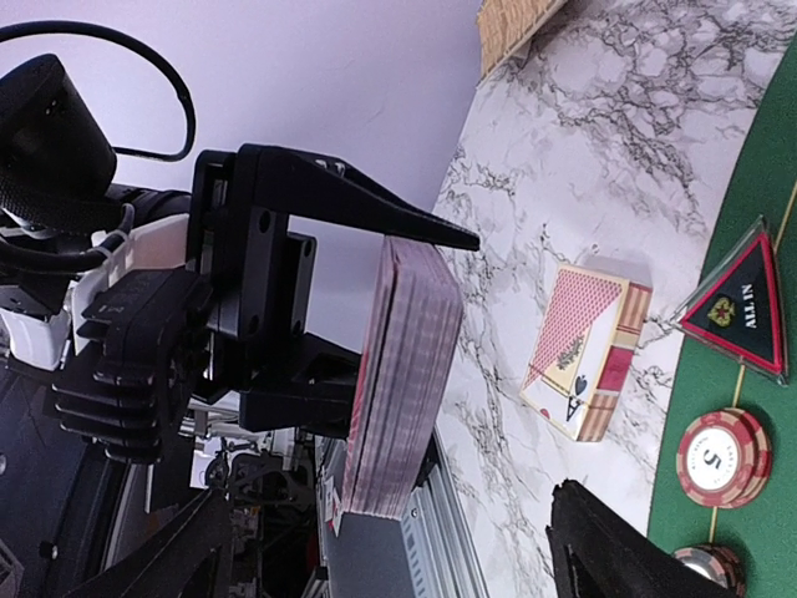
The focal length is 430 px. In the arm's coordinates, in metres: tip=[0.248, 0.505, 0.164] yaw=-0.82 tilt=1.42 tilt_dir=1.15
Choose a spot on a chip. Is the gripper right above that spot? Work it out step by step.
Chip: pixel (715, 464)
Where the gripper would land: (393, 513)
Error right in the picture: about 0.010 m
Error up in the picture: about 0.010 m
Picture right, in the arm's axes = (cos(yaw), sin(yaw)) = (cos(-0.82), sin(-0.82)) = (0.682, -0.731)
Picture up, in the arm's axes = (-sin(yaw), cos(yaw)) = (0.731, 0.682)
Move = error right * picture right + error up * picture up = 0.010 * (0.682, -0.731) + 0.010 * (0.731, 0.682) = (0.014, 0.000) m
Goal = tip + move = (0.248, 0.505) + (0.014, 0.000) = (0.262, 0.505) m
Length of the move = sqrt(0.014^2 + 0.000^2) = 0.014 m
Lined up (within 0.02 m)? 0.014 < 0.02, so yes
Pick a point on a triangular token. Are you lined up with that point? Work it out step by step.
Triangular token: pixel (735, 314)
Where the gripper would land: (393, 513)
Error right in the picture: about 0.044 m
Error up in the picture: about 0.063 m
Picture right, in the arm's axes = (cos(yaw), sin(yaw)) = (cos(-0.82), sin(-0.82)) = (0.682, -0.731)
Picture up, in the arm's axes = (-sin(yaw), cos(yaw)) = (0.731, 0.682)
Move = error right * picture right + error up * picture up = 0.044 * (0.682, -0.731) + 0.063 * (0.731, 0.682) = (0.076, 0.011) m
Goal = tip + move = (0.248, 0.505) + (0.076, 0.011) = (0.324, 0.516) m
Length of the move = sqrt(0.076^2 + 0.011^2) = 0.077 m
Lined up (within 0.02 m)? 0.077 >= 0.02, so no
